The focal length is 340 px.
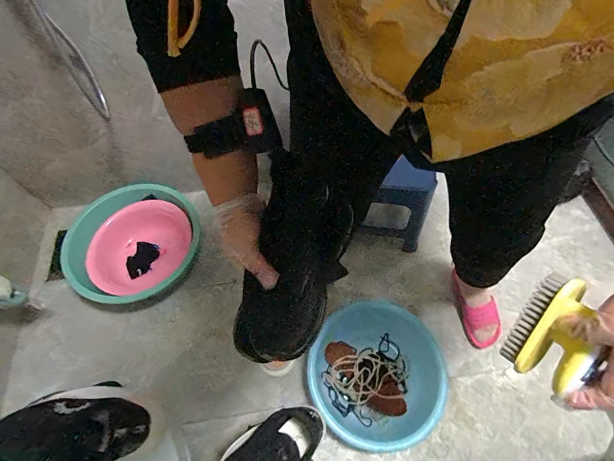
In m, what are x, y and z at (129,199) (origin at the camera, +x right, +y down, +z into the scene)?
(-0.595, -0.104, 1.129)

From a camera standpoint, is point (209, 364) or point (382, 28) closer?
point (382, 28)

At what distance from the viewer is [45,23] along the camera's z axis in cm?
67.9

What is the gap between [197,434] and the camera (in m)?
0.91

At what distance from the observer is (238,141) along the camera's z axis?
39.8cm

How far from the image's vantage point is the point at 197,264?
1126 mm

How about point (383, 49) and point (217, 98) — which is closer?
point (383, 49)

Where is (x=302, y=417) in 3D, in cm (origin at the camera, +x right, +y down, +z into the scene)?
(-0.8, 35.4, 63.8)

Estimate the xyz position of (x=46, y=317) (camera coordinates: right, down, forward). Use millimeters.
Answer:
(-802, 268, 1038)

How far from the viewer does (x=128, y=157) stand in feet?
3.41

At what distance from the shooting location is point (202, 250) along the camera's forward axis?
1132 millimetres

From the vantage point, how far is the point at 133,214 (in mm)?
1147

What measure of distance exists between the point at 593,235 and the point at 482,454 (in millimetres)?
888

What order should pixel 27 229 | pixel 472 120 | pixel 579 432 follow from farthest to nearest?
pixel 27 229 > pixel 579 432 > pixel 472 120

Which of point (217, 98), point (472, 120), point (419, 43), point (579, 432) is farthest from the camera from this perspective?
point (579, 432)

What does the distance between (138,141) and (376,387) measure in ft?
3.25

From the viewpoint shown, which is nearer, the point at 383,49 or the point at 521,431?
the point at 383,49

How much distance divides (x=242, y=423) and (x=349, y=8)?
99.8 cm

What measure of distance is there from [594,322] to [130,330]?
3.762 feet

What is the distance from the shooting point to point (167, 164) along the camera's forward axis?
3.620 feet

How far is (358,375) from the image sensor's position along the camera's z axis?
3.209ft

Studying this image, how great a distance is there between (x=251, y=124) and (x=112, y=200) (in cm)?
93.6

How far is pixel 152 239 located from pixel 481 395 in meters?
1.14
